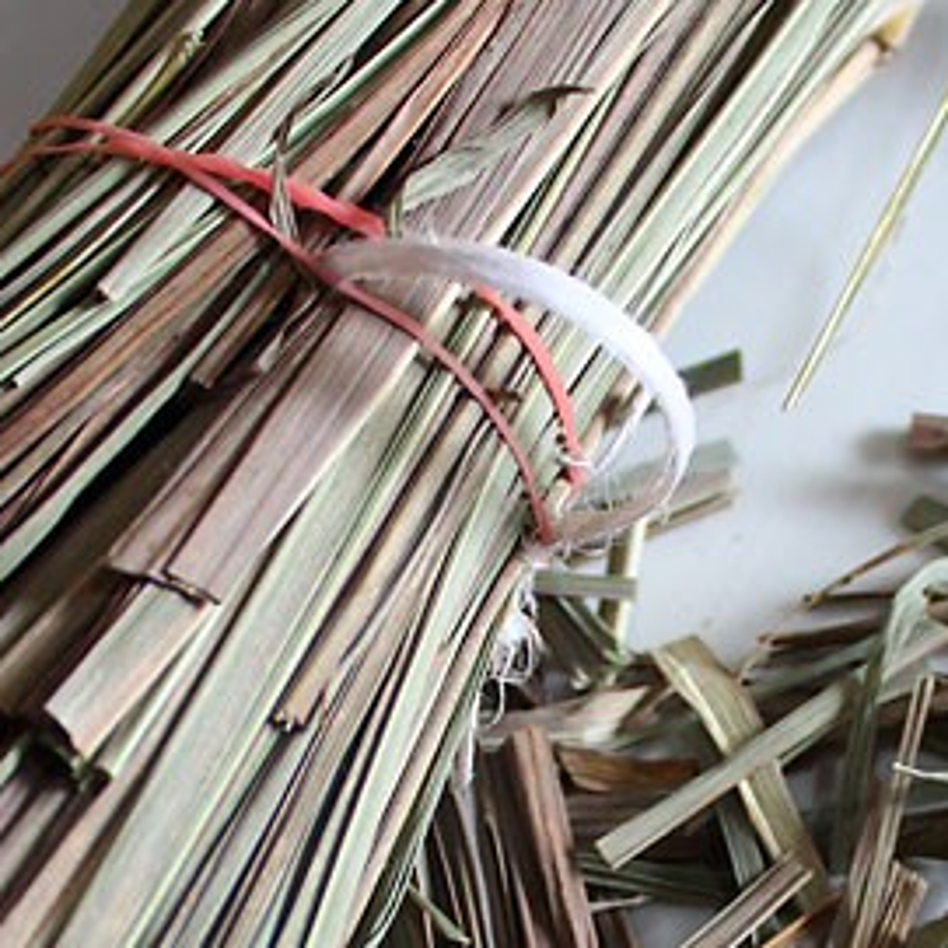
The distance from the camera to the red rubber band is 38 cm.
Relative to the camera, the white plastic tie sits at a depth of 38 cm.
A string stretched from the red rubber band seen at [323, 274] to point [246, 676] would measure 4 cm.
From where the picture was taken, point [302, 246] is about 38 cm away.
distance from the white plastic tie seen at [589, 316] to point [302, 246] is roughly 3 cm
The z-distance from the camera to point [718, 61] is 41 cm.
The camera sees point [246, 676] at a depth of 37 cm.
